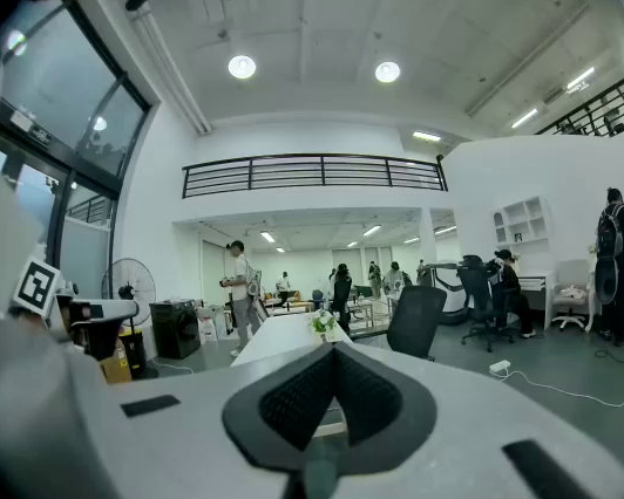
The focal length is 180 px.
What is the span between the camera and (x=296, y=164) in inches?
142.72

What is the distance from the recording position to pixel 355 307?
10.103 feet

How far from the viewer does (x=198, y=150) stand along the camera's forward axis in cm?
376.9

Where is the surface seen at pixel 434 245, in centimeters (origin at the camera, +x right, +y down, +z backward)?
(261.4, -10.3, -324.6)

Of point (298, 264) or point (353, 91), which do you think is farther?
point (298, 264)

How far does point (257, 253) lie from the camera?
23.934ft

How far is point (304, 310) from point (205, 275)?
3.182 meters

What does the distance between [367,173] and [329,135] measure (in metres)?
1.382

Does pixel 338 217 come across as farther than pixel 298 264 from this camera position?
No

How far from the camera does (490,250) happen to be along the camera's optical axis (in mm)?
2312

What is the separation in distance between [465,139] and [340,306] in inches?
247.67

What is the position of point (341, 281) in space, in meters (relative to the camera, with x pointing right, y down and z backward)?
(0.426, 0.465, -2.476)

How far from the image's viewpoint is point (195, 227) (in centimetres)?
416.3

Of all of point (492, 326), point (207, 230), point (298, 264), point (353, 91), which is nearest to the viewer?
point (492, 326)

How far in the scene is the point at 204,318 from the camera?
3.352m

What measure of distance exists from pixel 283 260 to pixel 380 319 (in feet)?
16.210

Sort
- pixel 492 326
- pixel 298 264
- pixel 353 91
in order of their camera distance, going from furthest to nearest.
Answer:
pixel 298 264 > pixel 353 91 > pixel 492 326

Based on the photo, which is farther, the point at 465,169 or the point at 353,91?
the point at 353,91

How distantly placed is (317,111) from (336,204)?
2497mm

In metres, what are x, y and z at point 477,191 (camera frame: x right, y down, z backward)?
(3.241, -1.197, -2.523)

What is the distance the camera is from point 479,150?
2.289 meters

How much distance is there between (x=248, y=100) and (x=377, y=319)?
5573 millimetres

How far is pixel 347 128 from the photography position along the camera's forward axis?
391.4 centimetres
